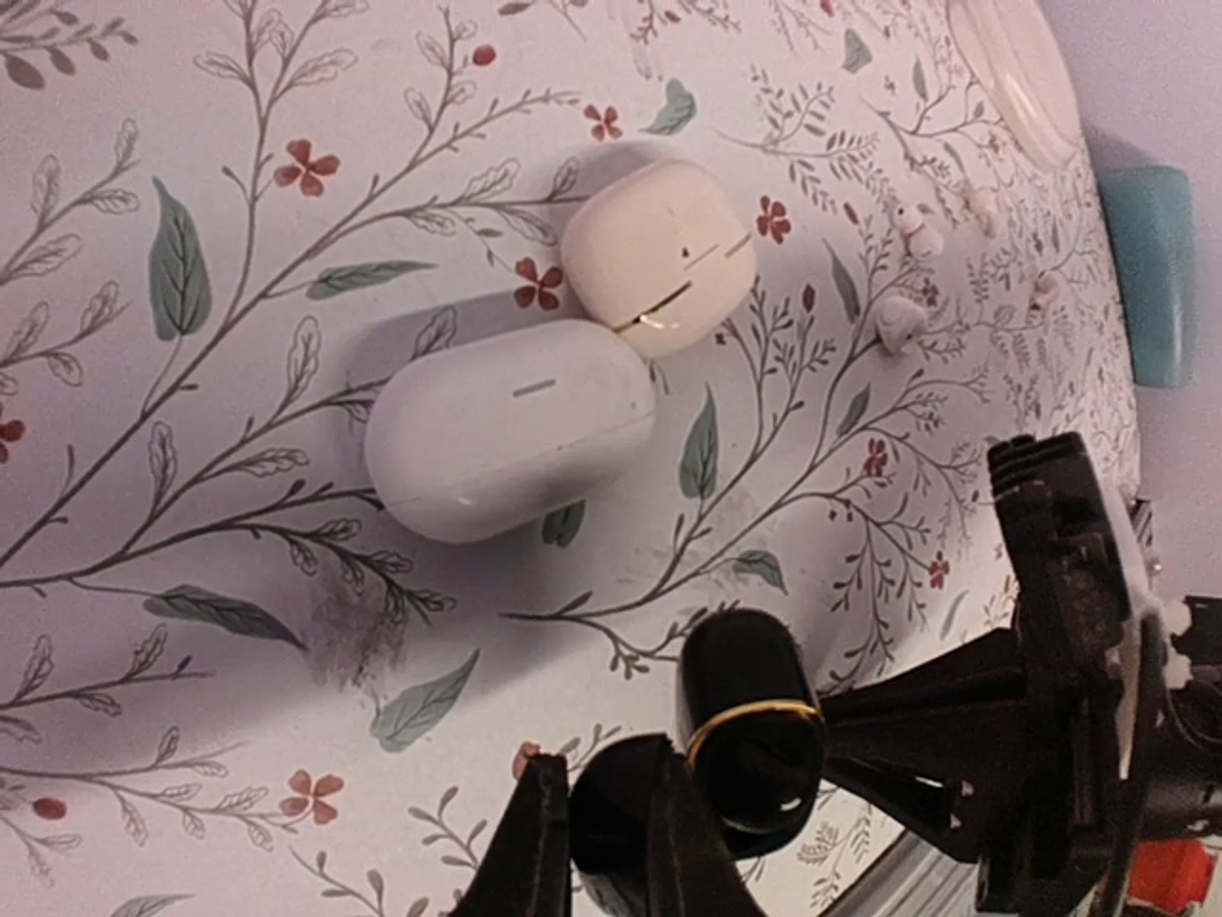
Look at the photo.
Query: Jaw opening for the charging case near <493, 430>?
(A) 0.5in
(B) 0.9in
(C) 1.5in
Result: C
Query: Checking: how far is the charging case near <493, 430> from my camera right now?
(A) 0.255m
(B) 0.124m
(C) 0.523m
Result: B
